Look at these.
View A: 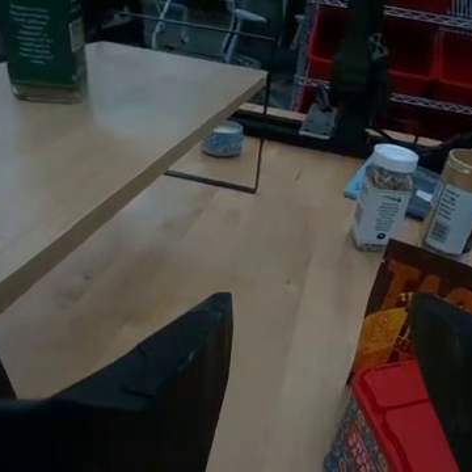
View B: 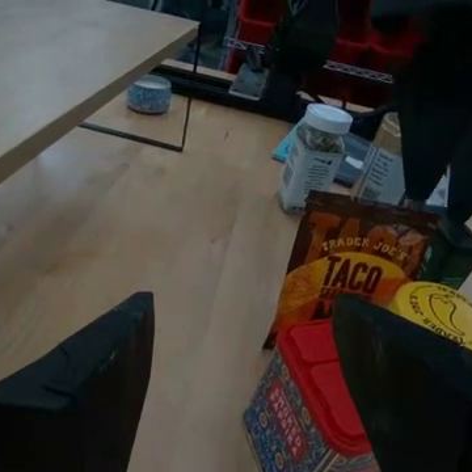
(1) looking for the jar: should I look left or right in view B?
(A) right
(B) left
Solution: (A) right
